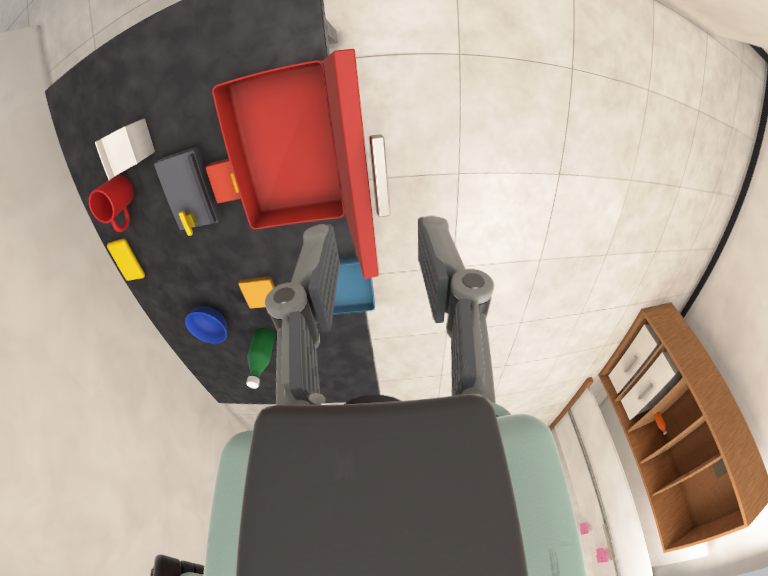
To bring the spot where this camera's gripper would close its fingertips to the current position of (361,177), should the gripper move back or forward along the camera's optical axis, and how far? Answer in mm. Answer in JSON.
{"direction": "forward", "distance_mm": 138}

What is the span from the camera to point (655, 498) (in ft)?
4.758

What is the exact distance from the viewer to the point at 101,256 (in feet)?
3.938

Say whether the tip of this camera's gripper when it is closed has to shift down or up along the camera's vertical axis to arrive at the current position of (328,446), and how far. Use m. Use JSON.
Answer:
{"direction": "down", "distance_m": 0.031}

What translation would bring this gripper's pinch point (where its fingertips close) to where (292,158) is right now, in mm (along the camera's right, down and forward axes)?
(-145, -196, 319)

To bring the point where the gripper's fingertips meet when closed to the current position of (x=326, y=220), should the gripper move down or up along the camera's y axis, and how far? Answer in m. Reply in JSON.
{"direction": "up", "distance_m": 0.108}

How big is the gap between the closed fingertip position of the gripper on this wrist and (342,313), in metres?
0.570

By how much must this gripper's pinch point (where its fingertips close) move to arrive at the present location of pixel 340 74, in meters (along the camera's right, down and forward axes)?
(-0.033, -0.161, 0.073)

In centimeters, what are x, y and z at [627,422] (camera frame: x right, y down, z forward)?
(226.0, 124.9, 206.1)

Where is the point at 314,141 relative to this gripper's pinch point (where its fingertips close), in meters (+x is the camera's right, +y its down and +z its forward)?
(-0.106, -0.216, 0.303)

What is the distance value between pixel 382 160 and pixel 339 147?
0.291ft

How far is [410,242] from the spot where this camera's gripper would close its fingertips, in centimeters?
131.7

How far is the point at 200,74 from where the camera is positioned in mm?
341

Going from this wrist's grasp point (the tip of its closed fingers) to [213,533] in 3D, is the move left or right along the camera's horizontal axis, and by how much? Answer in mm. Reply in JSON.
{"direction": "left", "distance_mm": 28}

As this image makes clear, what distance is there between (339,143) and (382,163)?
0.081m

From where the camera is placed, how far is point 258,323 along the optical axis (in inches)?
27.66

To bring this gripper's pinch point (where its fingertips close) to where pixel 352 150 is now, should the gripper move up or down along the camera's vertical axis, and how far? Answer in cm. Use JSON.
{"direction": "up", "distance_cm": 10.9}

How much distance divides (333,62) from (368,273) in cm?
22.2

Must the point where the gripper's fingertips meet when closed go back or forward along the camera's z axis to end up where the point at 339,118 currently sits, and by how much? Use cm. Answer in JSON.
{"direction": "forward", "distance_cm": 11.5}

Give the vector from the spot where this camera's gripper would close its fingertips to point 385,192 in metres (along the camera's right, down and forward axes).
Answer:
(0.004, -0.076, 0.143)
